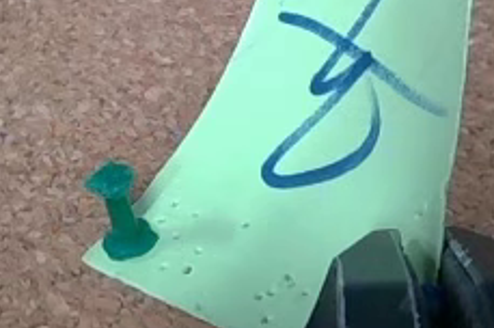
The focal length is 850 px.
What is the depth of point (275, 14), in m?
0.147
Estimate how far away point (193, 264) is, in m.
0.115
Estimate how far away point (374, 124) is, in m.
0.118
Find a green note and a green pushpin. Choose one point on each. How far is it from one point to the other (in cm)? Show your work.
Green note: pixel (354, 61), depth ≈ 12.6 cm
Green pushpin: pixel (124, 212), depth ≈ 11.3 cm
Difference across the image ≈ 3.9 cm
Depth difference = 12.6 - 11.3 = 1.3 cm
Straight-line distance = √(difference across the image² + depth difference²) = √(3.9² + 1.3²) = 4.1 cm
